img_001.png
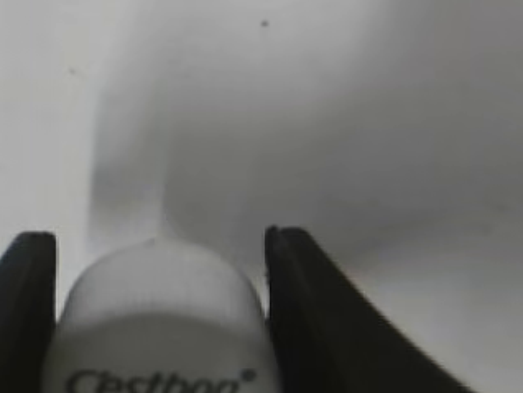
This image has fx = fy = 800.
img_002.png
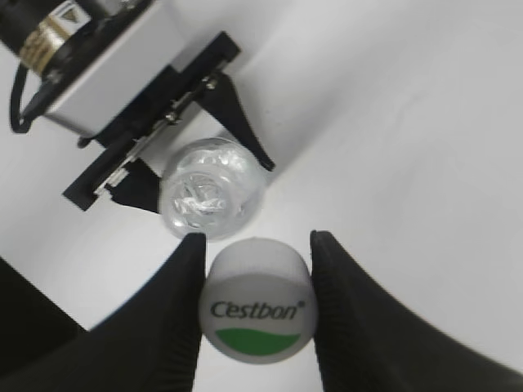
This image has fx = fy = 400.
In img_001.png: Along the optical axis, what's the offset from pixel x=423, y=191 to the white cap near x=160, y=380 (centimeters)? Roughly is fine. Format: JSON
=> {"answer_cm": -3}
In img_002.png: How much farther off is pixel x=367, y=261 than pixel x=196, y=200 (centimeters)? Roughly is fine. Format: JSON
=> {"answer_cm": 13}
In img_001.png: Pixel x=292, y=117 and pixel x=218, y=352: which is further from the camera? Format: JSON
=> {"answer": "pixel x=292, y=117"}
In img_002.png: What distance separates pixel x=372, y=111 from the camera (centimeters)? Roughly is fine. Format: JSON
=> {"answer_cm": 32}
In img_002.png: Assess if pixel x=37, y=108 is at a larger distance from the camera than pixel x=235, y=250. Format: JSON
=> {"answer": true}
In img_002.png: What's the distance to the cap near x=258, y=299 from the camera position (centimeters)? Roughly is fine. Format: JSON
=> {"answer_cm": 10}
